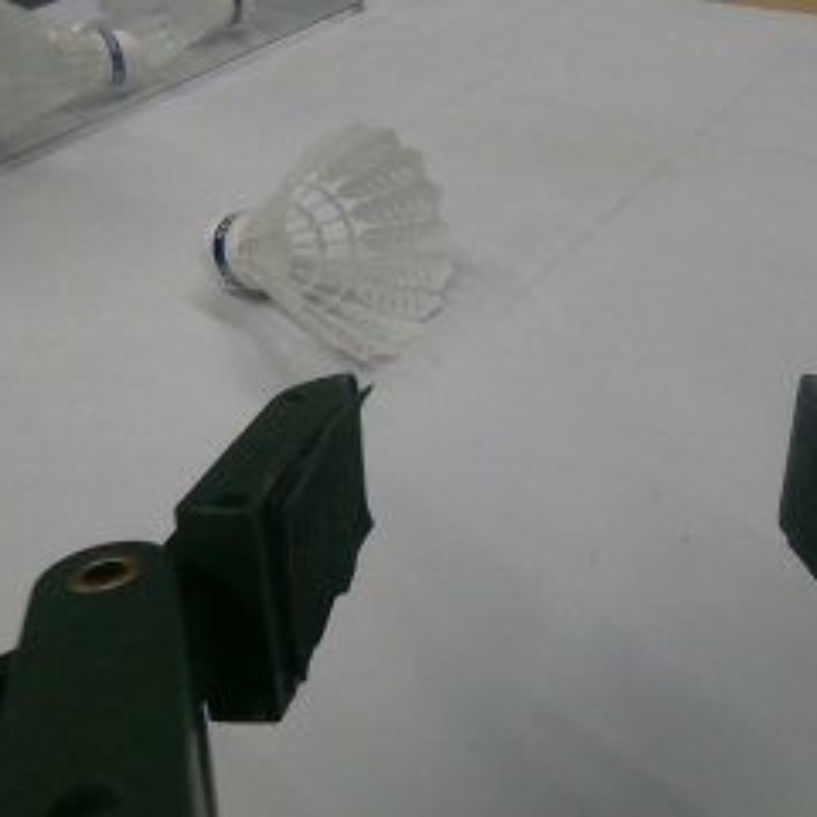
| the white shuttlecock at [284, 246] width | 55 mm |
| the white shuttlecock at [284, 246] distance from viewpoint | 201 mm |
